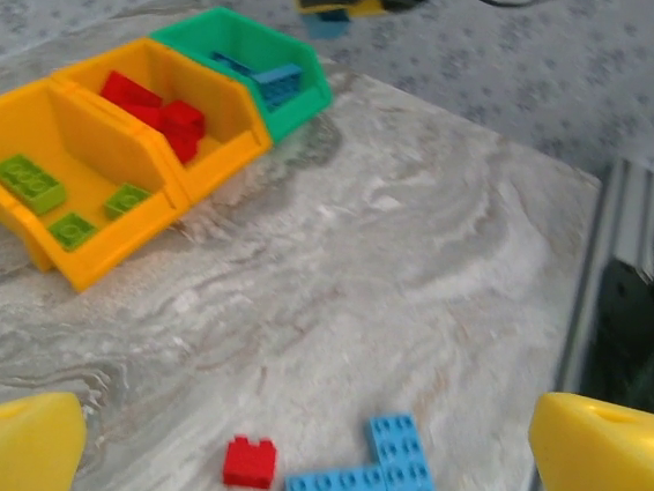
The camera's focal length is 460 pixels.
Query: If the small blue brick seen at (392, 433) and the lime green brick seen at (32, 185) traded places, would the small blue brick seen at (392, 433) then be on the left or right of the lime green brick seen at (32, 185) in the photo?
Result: left
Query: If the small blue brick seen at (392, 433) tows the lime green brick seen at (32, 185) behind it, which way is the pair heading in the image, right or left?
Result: right
